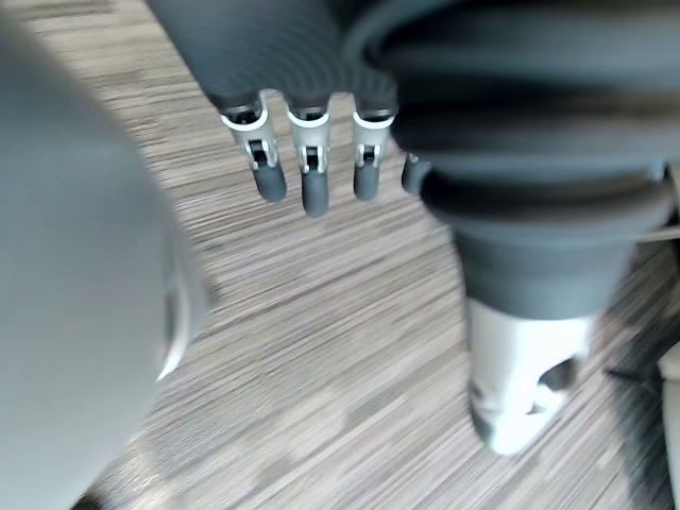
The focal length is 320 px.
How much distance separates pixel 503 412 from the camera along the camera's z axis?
0.079 meters

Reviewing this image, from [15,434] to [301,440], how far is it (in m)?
0.541

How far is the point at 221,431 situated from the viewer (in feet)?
1.698

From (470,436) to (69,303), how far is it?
837 millimetres

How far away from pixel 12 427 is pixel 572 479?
47.89 inches

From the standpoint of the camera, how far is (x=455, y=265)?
785 millimetres

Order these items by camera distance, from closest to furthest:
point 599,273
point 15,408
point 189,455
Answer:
point 599,273
point 15,408
point 189,455

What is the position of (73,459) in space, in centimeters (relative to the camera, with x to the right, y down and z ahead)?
(-10.9, 7.7, 12.5)

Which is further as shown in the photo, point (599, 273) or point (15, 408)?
point (15, 408)

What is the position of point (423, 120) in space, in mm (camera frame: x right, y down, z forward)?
(13, -25, 56)

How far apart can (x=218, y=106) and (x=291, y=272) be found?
0.504 meters

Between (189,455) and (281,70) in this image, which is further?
(189,455)

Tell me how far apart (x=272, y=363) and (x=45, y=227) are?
0.505 m

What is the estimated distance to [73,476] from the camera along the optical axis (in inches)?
5.14

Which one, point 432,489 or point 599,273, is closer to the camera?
point 599,273

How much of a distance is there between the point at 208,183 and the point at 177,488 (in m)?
0.480

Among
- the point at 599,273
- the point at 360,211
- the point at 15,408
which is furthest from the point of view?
the point at 360,211

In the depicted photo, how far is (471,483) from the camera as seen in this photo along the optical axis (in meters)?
0.737

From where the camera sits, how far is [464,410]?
2.461 feet

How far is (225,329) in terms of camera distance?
1.760ft

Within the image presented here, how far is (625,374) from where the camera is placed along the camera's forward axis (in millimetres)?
998

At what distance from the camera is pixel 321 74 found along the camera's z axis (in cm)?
7.1

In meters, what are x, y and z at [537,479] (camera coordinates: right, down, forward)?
(0.485, 0.560, 0.835)
